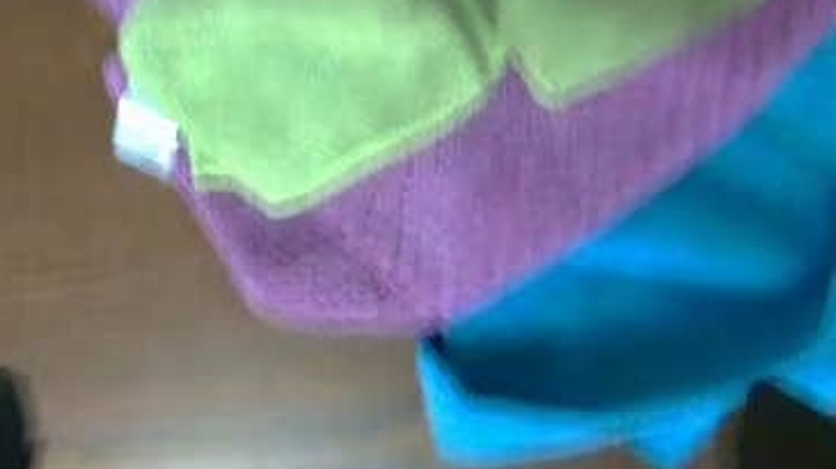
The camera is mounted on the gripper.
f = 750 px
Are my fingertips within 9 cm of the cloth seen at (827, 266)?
No.

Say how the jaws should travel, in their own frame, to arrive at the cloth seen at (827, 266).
13.2 cm to the right, 4.5 cm down, 11.1 cm forward.

